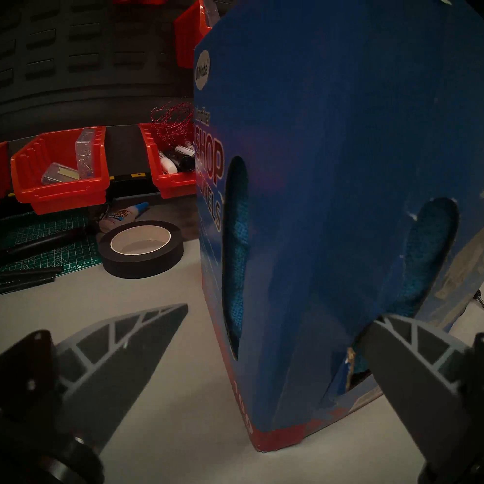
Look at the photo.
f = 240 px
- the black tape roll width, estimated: 0.103 metres
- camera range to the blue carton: 0.045 metres
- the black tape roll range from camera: 0.281 metres
